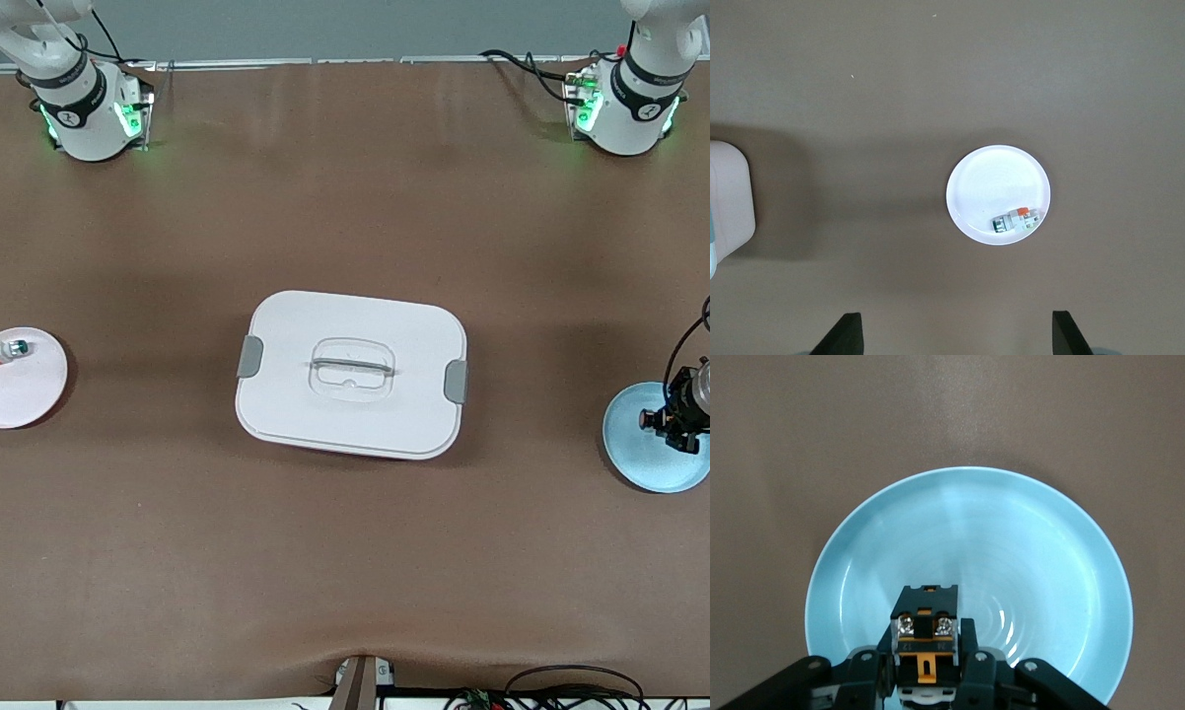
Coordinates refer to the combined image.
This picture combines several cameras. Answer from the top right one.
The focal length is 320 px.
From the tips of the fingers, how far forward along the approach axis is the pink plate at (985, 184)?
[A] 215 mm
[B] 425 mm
[B] 425 mm
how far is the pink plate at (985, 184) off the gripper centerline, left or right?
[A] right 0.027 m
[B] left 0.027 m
[A] right 0.027 m
